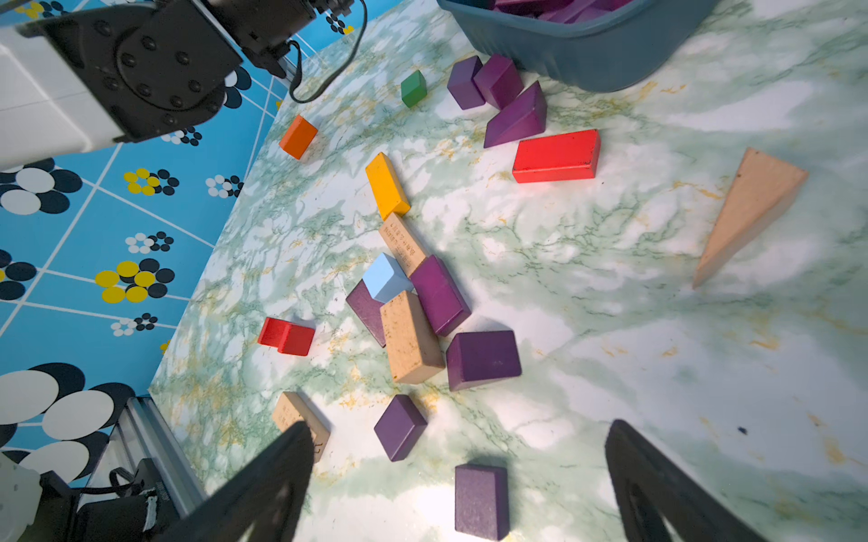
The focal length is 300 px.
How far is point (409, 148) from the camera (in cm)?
34.7
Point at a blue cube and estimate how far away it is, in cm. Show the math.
Pixel: (384, 277)
Edges: (369, 291), (401, 268)
Size in the image = sqrt((401 - 369)**2 + (291 - 268)**2) = 39 px
Physical size ~ 3.2 cm
Distance = focal length * physical size / size in the image = 300 * 3.2 / 39 = 24.6 cm
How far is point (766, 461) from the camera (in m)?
0.131
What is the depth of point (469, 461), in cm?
19.7
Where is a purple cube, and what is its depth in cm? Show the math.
Pixel: (399, 427)
Edges: (381, 416), (417, 440)
Size in the image = sqrt((417 - 381)**2 + (440 - 416)**2) = 43 px
Physical size ~ 3.1 cm
Distance = focal length * physical size / size in the image = 300 * 3.1 / 43 = 21.6 cm
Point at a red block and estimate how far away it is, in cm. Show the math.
Pixel: (562, 156)
Edges: (515, 159), (598, 153)
Size in the image = sqrt((598 - 515)**2 + (159 - 153)**2) = 83 px
Physical size ~ 5.9 cm
Distance = focal length * physical size / size in the image = 300 * 5.9 / 83 = 21.3 cm
